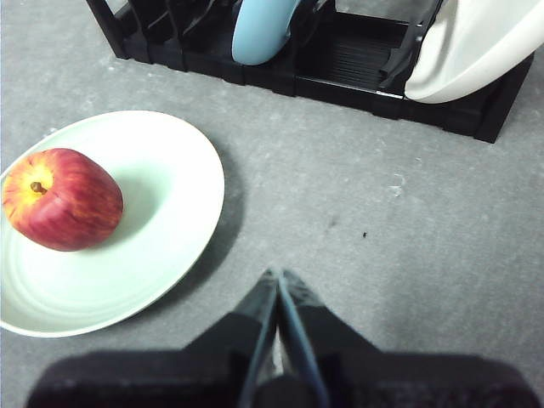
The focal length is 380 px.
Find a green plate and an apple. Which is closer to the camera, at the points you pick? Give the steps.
Green plate: pixel (162, 178), depth ≈ 32.1 cm
Apple: pixel (62, 198), depth ≈ 24.2 cm
Comparison: 24.2 < 32.1
Closer: apple
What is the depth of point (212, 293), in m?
0.270
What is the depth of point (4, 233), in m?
0.300
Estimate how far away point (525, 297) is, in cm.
24.2
